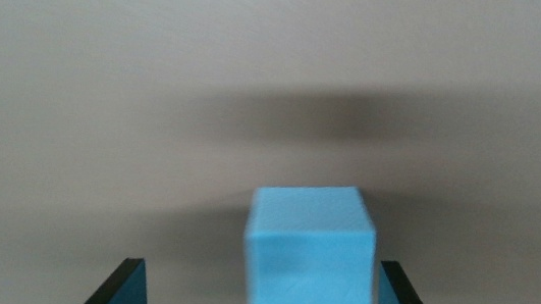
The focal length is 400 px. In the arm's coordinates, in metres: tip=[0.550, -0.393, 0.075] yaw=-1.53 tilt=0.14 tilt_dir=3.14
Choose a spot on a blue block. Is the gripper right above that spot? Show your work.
Blue block: at (312, 267)
Spot straight below the gripper: (264, 259)
Error right in the image ≈ 0.021 m
Error up in the image ≈ -0.004 m
Image right, in the arm's axes = (cos(yaw), sin(yaw)) = (cos(-1.53), sin(-1.53)) = (0.041, -0.999)
Image up, in the arm's axes = (-sin(yaw), cos(yaw)) = (0.999, 0.041)
Move = error right * image right + error up * image up = 0.021 * (0.041, -0.999) + (-0.004) * (0.999, 0.041) = (-0.003, -0.021) m
Goal = tip + move = (0.550, -0.393) + (-0.003, -0.021) = (0.547, -0.414) m
Distance to move = sqrt((-0.003)^2 + (-0.021)^2) = 0.021 m
Lined up (within 0.02 m)? 0.021 >= 0.02, so no
